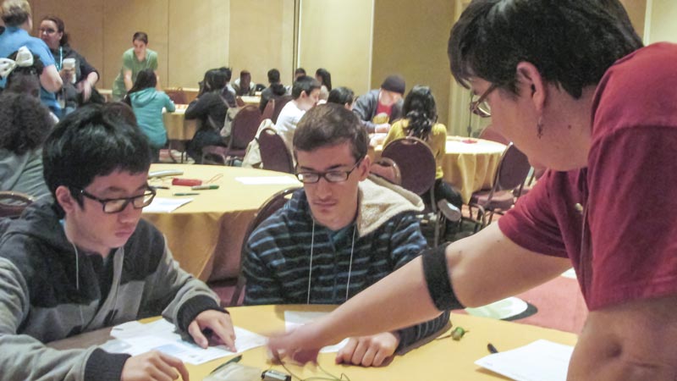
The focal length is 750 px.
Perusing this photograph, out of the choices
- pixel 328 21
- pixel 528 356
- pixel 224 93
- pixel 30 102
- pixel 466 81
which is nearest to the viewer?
pixel 466 81

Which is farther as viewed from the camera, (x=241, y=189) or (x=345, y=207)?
(x=241, y=189)

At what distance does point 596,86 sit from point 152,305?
1.45m

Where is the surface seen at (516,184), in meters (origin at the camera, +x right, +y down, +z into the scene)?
(1.37, -0.04, 5.77)

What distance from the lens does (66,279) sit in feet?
5.79

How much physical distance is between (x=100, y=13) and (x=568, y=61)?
546 inches

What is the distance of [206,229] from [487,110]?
7.64 ft

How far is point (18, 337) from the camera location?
151cm

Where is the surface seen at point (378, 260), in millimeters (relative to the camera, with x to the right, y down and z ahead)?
(117, 202, 2184)

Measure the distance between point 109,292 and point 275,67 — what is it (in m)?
13.3

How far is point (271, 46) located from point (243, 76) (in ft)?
6.25

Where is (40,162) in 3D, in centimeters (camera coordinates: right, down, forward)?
(-139, -13, 351)

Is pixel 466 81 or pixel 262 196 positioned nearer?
pixel 466 81

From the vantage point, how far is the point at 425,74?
39.3 ft

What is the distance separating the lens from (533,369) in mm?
1587

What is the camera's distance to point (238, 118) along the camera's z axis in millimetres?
8008

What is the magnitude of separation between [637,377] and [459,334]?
3.25ft

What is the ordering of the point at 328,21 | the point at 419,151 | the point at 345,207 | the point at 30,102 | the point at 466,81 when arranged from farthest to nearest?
the point at 328,21 > the point at 419,151 > the point at 30,102 > the point at 345,207 > the point at 466,81

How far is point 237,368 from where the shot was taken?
4.91 feet

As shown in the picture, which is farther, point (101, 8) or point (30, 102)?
point (101, 8)

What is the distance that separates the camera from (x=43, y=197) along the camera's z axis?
189 cm

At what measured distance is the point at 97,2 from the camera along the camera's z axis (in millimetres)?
13625

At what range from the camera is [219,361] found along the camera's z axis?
1.61 m
